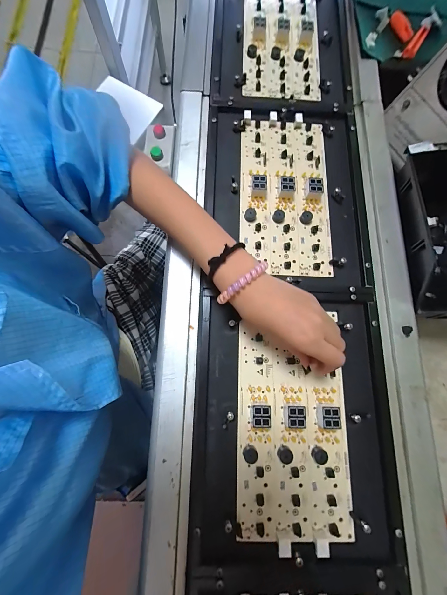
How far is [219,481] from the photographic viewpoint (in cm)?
27.3

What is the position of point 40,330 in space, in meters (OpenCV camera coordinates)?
(-0.175, 0.032, 0.227)

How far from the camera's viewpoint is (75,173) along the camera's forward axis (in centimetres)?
22.7

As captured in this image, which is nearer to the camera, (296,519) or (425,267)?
(296,519)

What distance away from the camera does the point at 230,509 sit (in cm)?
26.9

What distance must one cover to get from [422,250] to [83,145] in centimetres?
41.3

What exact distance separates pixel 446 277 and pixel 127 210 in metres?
1.243

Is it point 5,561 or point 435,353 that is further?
point 435,353

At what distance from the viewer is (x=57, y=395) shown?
201 mm

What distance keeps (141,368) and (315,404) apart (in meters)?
0.317

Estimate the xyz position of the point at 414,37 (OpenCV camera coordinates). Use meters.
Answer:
(0.336, -0.458, 0.419)

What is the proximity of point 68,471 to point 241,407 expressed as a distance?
181 mm

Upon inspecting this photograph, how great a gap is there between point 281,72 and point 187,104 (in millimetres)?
180

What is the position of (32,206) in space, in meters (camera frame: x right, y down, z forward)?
(-0.177, -0.085, 0.221)

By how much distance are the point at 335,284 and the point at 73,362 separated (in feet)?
1.082

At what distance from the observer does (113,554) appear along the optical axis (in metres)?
0.592

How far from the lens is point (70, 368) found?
241mm

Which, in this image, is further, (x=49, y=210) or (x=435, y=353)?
(x=435, y=353)

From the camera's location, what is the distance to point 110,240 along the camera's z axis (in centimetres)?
119.1

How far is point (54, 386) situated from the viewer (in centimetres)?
20.0

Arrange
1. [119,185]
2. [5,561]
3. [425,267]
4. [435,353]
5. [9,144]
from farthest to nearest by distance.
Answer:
[435,353] > [425,267] > [119,185] > [9,144] > [5,561]

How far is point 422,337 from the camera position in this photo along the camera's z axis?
1.379 feet

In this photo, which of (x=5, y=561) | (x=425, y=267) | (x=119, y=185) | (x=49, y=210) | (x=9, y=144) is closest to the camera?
(x=5, y=561)
